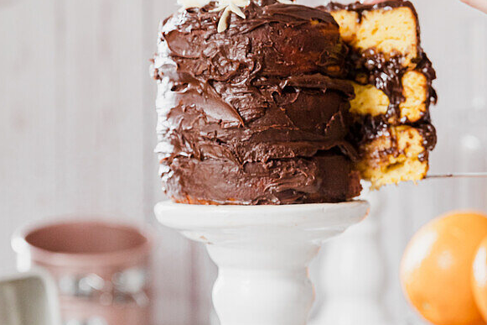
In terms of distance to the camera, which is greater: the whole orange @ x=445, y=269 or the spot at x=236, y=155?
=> The whole orange @ x=445, y=269.
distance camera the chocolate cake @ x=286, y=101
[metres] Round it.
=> 0.84 m.
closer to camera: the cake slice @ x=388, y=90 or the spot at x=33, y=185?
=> The cake slice @ x=388, y=90.
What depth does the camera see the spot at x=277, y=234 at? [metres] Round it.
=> 0.85 m.
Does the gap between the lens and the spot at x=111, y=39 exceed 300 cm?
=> Nope.
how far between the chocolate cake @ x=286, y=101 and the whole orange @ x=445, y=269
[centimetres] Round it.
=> 35 cm.
